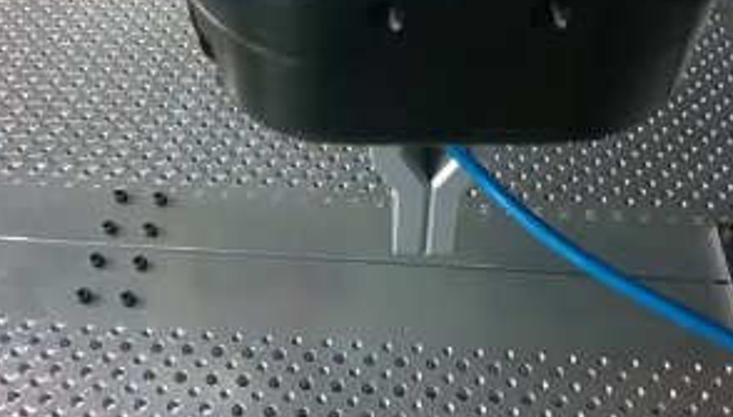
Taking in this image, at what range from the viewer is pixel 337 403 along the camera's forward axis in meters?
0.471

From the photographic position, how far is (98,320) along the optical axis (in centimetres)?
50.8

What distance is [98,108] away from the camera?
2.101 feet

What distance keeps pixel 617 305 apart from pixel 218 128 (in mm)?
341

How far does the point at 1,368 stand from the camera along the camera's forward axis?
0.485 metres

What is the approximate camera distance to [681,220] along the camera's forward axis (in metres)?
0.570

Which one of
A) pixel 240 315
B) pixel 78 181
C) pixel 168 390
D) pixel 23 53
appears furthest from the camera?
pixel 23 53

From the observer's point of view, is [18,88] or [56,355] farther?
[18,88]

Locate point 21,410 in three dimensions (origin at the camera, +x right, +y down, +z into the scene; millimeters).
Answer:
(-212, 124, 467)

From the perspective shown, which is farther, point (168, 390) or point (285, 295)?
point (285, 295)

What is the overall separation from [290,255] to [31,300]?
17.8cm

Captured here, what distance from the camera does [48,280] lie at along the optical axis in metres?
0.528

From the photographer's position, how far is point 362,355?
1.618ft

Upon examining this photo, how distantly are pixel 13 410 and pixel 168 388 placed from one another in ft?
0.306

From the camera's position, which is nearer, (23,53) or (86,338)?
(86,338)

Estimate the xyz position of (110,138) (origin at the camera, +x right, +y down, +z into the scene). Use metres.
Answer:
(-0.208, -0.057, 0.617)

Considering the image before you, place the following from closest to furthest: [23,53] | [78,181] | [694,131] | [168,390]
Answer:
1. [168,390]
2. [78,181]
3. [694,131]
4. [23,53]

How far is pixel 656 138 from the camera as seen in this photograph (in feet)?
2.052

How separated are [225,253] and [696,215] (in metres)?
0.353

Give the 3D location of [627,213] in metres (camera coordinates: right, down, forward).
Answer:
(0.197, 0.004, 0.574)

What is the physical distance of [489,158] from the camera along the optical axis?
2.001ft

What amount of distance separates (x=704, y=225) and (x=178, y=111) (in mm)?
428

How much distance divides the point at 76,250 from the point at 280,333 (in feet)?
0.542
